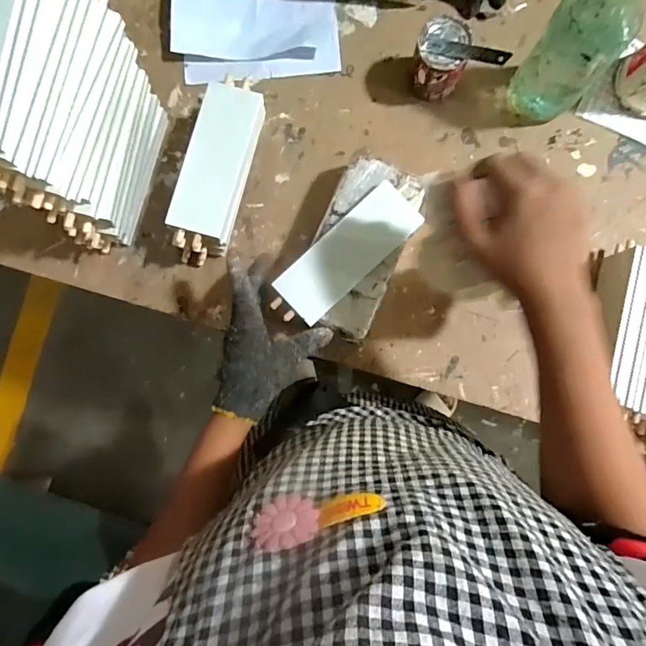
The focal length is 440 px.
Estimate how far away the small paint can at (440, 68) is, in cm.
54.6
